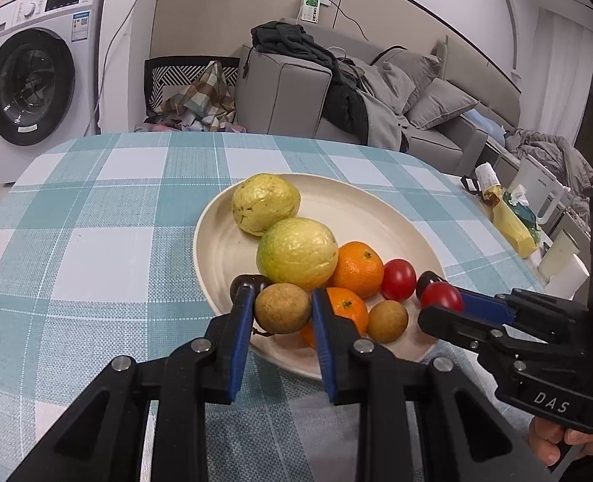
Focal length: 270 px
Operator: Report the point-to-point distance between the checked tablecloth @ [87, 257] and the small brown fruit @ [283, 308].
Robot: 6.2 inches
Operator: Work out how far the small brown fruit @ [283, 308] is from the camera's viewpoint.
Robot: 4.5 inches
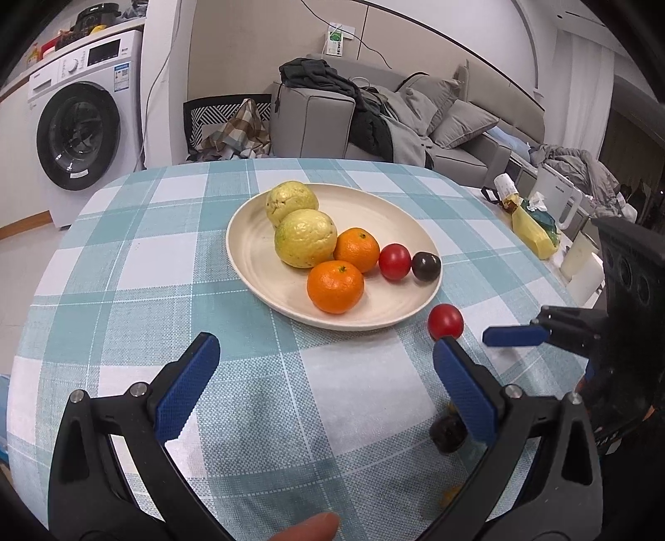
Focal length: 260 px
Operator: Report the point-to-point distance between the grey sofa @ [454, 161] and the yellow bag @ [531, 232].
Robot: 30.7 inches
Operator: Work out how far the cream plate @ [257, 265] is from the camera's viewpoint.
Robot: 8.4 inches
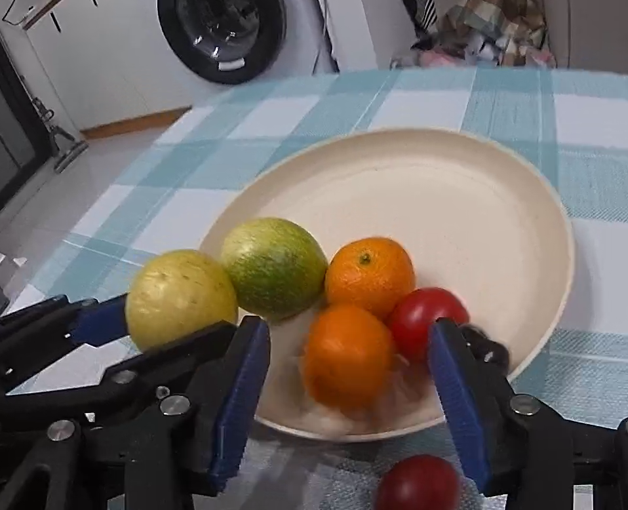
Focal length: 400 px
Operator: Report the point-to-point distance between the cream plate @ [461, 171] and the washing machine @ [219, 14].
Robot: 53.4 inches
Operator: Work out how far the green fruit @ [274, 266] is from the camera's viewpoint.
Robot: 6.9 inches
